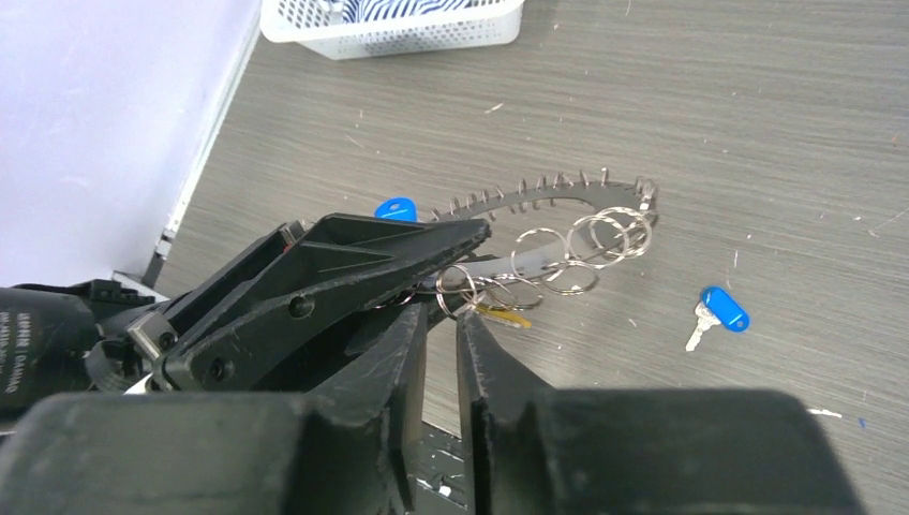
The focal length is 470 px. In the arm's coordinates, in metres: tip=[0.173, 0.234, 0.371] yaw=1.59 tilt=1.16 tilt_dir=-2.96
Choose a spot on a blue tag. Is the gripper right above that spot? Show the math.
Blue tag: at (717, 299)
Going straight down, the gripper lands at: (565, 364)
Offset right in the image ≈ 0.146 m
Offset up in the image ≈ 0.057 m
Image right, in the arm's axes = (cos(yaw), sin(yaw)) = (cos(1.59), sin(1.59)) = (-0.019, 1.000)
Image up, in the arm's axes = (-sin(yaw), cos(yaw)) = (-1.000, -0.019)
Move = offset right × image right + offset up × image up = 0.146 × (-0.019, 1.000) + 0.057 × (-1.000, -0.019) = (-0.060, 0.145) m
Goal = tip + move = (0.173, 0.234) + (-0.060, 0.145) = (0.113, 0.379) m
Length of the move = √((-0.060)² + 0.145²) = 0.157 m
Lined up (within 0.02 m)? 0.157 ≥ 0.02, so no
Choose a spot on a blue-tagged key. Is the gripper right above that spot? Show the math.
Blue-tagged key: at (405, 206)
Going straight down, the gripper lands at: (565, 364)
Offset right in the image ≈ -0.045 m
Offset up in the image ≈ 0.070 m
Image right, in the arm's axes = (cos(yaw), sin(yaw)) = (cos(1.59), sin(1.59)) = (-0.019, 1.000)
Image up, in the arm's axes = (-sin(yaw), cos(yaw)) = (-1.000, -0.019)
Move = offset right × image right + offset up × image up = -0.045 × (-0.019, 1.000) + 0.070 × (-1.000, -0.019) = (-0.069, -0.046) m
Goal = tip + move = (0.173, 0.234) + (-0.069, -0.046) = (0.104, 0.188) m
Length of the move = √((-0.069)² + (-0.046)²) = 0.083 m
Lined up (within 0.02 m)? 0.083 ≥ 0.02, so no
